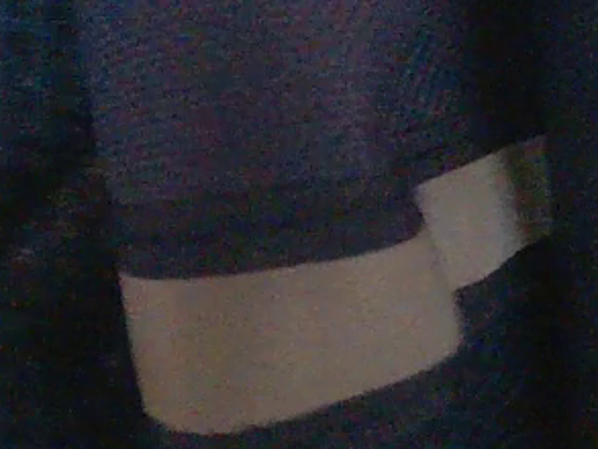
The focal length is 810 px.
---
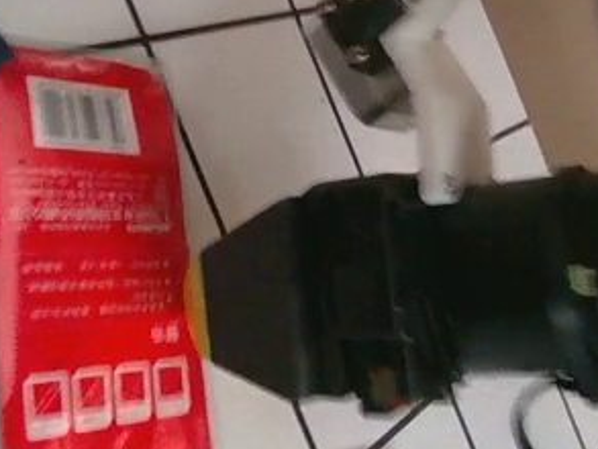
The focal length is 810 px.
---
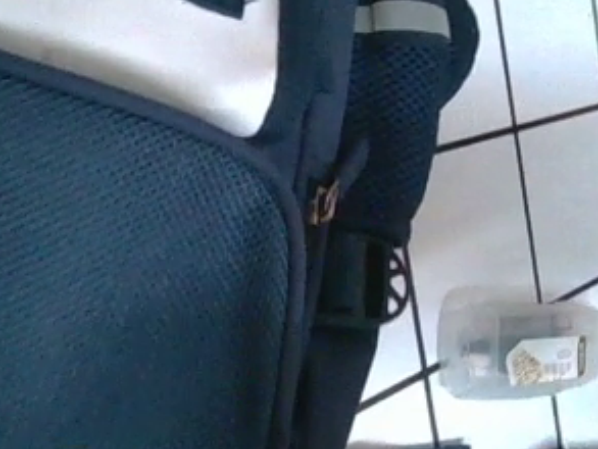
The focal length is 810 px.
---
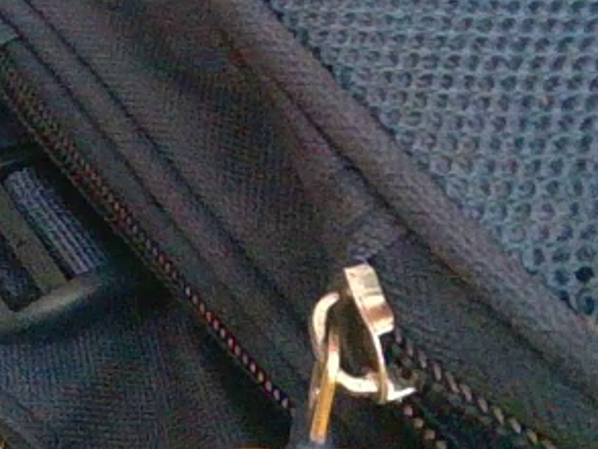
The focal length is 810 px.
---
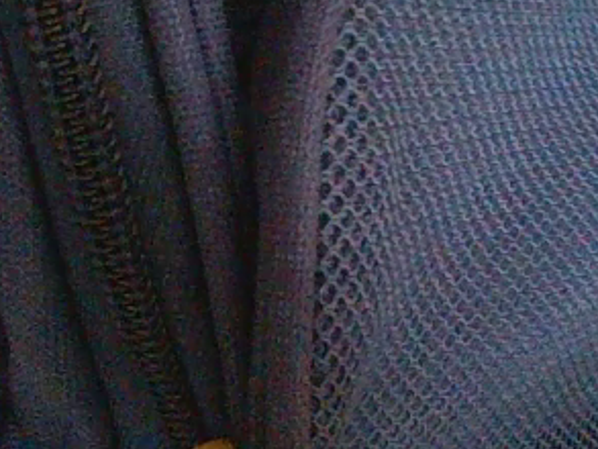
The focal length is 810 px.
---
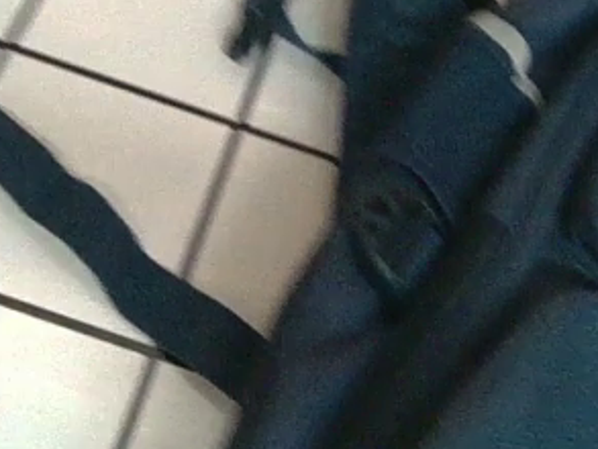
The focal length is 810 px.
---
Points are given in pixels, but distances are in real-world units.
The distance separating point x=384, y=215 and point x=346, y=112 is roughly 74 mm.
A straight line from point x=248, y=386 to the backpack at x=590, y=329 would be 113 mm long.
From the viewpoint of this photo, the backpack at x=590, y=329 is 256 mm away.
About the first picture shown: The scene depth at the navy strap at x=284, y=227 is 72 mm.
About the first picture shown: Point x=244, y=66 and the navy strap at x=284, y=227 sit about 15 mm from each other.
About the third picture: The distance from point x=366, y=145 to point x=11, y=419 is 149 mm.
